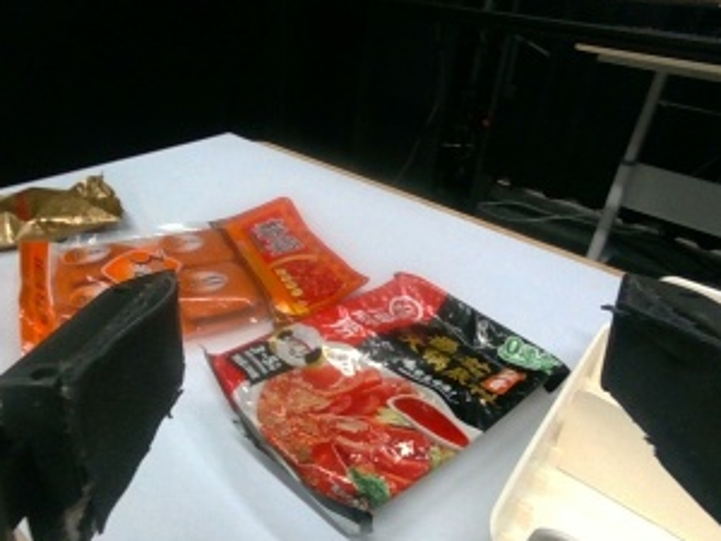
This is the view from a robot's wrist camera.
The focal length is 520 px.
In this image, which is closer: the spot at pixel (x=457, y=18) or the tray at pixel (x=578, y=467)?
the tray at pixel (x=578, y=467)
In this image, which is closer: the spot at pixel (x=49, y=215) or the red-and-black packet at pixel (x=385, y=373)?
the red-and-black packet at pixel (x=385, y=373)
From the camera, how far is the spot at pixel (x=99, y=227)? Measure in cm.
49.4 centimeters
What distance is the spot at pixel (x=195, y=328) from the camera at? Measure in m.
0.380 meters
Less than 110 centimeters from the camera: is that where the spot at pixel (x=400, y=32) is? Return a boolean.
false
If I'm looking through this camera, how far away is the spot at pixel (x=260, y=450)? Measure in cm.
27.8 centimeters
